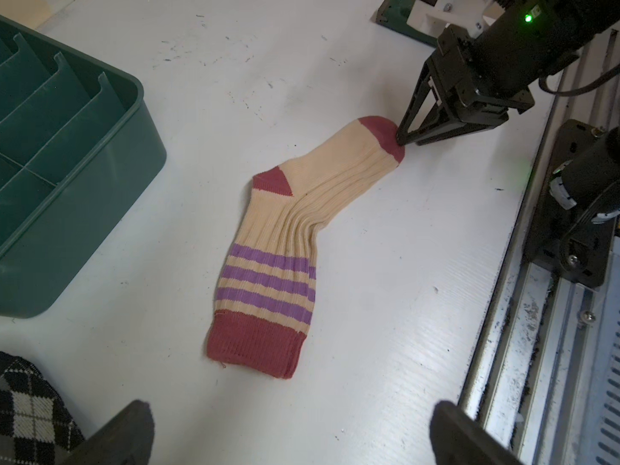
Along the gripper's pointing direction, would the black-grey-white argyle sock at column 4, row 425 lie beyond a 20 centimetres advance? No
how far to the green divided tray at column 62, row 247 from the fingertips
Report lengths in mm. 272 millimetres
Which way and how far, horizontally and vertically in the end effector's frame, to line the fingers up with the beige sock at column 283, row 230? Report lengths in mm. Left 7 millimetres, down 26 millimetres
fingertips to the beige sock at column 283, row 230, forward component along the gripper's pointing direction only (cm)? 22 centimetres
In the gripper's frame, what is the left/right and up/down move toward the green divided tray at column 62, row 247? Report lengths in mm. Left 207 millimetres, down 22 millimetres
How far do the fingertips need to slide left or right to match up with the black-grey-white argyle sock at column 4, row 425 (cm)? Left 23 centimetres
